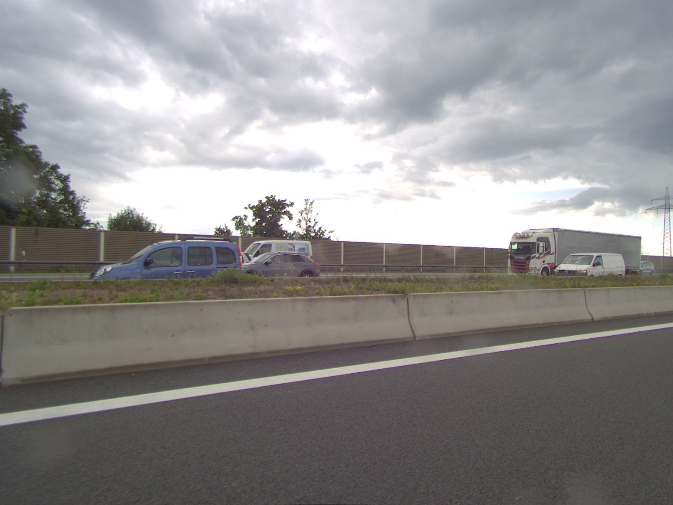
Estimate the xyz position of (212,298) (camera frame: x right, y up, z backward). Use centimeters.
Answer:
(-179, -64, -595)

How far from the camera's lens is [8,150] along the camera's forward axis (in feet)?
94.2

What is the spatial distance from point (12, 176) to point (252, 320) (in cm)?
3322

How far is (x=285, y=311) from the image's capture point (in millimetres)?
6442

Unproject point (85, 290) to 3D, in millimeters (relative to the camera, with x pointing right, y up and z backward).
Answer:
(-4349, -624, -7081)

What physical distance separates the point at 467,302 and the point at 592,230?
111ft

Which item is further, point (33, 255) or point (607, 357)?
point (33, 255)

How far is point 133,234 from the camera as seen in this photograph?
29.9 m

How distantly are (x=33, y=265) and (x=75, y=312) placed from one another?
27.2 metres

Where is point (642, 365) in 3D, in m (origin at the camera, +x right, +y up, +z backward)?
(4.35, -1.54, -5.96)

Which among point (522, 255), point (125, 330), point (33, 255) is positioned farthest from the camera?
point (522, 255)

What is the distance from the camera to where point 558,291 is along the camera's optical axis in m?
10.4

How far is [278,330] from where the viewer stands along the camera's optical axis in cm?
634

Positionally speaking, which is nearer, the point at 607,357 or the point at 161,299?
the point at 161,299

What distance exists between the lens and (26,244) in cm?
2665

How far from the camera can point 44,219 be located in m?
28.3

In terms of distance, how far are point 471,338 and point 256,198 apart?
111 ft

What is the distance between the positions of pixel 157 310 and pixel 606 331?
337 inches

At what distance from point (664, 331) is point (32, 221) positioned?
33.5 metres

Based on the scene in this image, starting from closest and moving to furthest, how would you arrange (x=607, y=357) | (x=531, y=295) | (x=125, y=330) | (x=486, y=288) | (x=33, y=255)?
(x=125, y=330) → (x=607, y=357) → (x=486, y=288) → (x=531, y=295) → (x=33, y=255)

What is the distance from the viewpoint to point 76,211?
36060mm

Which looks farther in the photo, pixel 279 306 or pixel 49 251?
pixel 49 251

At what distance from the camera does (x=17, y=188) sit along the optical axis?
30839mm
